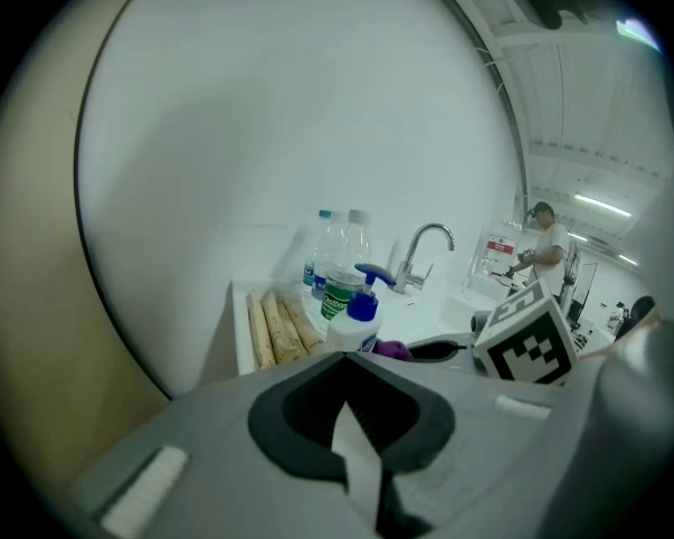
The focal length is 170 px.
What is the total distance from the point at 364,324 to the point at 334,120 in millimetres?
452

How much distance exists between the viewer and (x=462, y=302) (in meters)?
0.63

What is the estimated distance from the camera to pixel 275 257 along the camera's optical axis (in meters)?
0.38

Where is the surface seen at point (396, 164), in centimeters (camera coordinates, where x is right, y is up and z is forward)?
(18.3, 32.7, 45.8)

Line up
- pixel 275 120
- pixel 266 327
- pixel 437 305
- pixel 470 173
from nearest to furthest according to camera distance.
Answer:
pixel 266 327 → pixel 275 120 → pixel 437 305 → pixel 470 173

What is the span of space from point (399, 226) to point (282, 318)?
47.0 cm

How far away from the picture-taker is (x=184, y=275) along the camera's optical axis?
11.17 inches

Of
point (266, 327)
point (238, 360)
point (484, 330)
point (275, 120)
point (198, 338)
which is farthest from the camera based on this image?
point (198, 338)

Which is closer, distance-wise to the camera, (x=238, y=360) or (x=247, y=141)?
(x=238, y=360)

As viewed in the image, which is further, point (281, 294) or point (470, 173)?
point (470, 173)

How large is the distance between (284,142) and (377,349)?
41.6cm

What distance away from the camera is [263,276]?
37.3 centimetres

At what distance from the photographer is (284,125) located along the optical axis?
0.29 meters

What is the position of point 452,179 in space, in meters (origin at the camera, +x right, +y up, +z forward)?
(0.535, 0.421, 0.636)

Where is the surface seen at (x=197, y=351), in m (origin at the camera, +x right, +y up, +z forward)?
(-0.354, -0.208, 0.334)

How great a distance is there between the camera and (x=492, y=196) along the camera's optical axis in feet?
3.34

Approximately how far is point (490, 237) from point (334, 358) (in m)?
1.48

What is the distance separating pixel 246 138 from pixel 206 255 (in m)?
0.25

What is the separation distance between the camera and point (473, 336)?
146mm

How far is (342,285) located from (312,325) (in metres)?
0.10

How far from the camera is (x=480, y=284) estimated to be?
3.386ft

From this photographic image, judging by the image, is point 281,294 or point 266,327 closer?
point 266,327

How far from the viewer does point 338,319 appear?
0.554 feet
